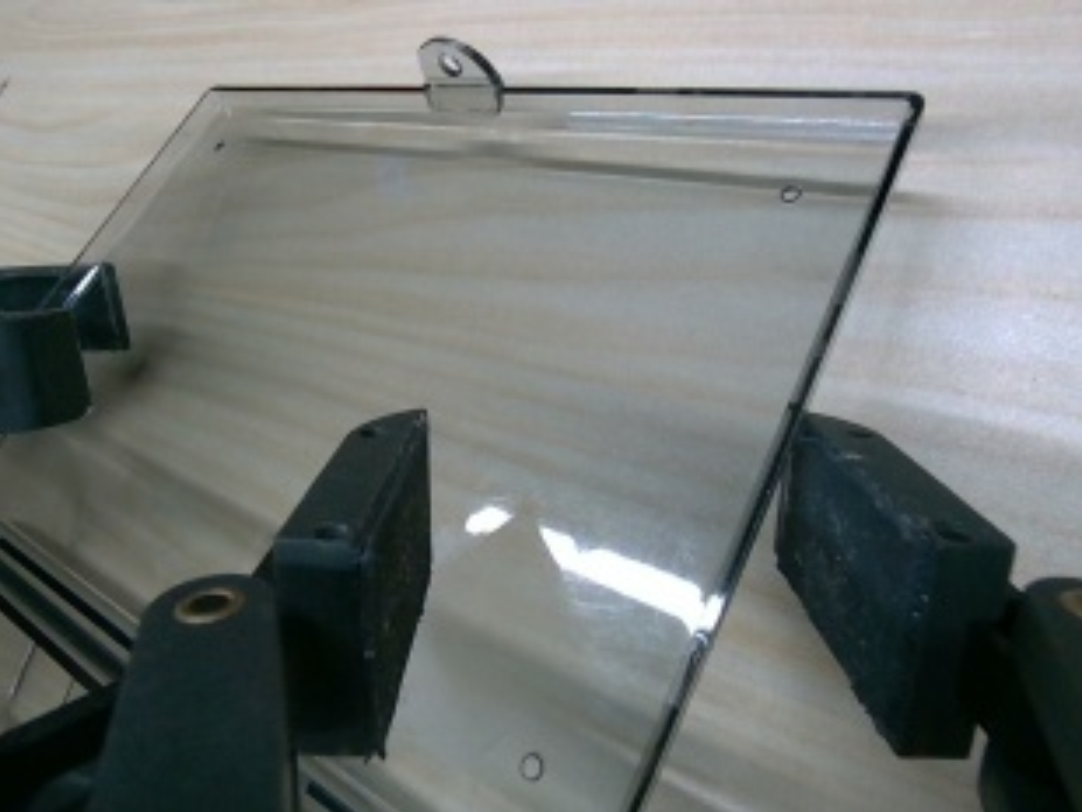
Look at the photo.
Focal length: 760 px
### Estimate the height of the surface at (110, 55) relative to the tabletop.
It's 0.000 metres up.

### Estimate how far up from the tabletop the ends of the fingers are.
The drop is 0.023 metres.

